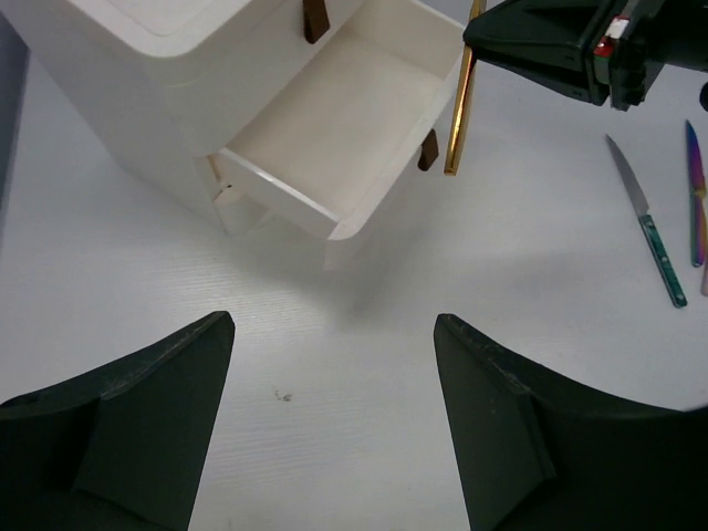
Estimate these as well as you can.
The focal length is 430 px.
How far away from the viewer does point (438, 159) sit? 521 millimeters
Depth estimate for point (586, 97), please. 248 millimeters
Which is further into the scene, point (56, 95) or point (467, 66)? Point (56, 95)
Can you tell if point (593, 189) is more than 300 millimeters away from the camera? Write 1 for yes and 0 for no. 1
